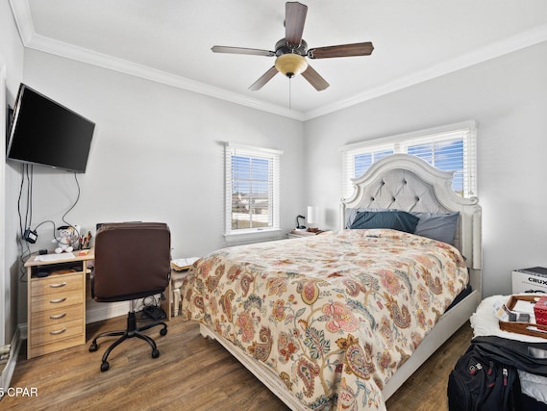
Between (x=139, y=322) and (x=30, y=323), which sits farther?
(x=139, y=322)

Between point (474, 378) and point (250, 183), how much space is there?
3489 millimetres

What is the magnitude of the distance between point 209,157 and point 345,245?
2.17 m

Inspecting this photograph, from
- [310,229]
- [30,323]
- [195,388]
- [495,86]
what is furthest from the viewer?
[310,229]

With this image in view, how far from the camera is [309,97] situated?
4.16 metres

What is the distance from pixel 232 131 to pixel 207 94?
58cm

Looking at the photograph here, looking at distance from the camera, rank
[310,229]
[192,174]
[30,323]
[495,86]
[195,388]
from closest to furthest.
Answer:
[195,388], [30,323], [495,86], [192,174], [310,229]

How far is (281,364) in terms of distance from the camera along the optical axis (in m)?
1.49

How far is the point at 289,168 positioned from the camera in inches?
188

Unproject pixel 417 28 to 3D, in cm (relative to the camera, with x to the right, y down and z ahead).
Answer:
(129, -158, 251)

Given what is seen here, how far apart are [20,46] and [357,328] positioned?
3.47 metres

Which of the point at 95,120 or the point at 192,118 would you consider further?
the point at 192,118

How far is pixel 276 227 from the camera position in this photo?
182 inches

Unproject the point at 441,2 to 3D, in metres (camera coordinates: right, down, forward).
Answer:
(1.31, -1.58, 2.19)

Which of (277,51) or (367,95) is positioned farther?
(367,95)

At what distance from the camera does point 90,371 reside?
6.74 feet

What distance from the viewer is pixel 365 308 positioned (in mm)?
1448

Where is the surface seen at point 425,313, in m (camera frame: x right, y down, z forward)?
(1.00, 0.71, 1.84)

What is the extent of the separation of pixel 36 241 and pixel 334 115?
4054 millimetres

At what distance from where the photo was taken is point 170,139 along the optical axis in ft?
11.4

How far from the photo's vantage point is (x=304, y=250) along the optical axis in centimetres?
249

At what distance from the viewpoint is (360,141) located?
4091mm

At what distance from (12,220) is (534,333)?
354 centimetres
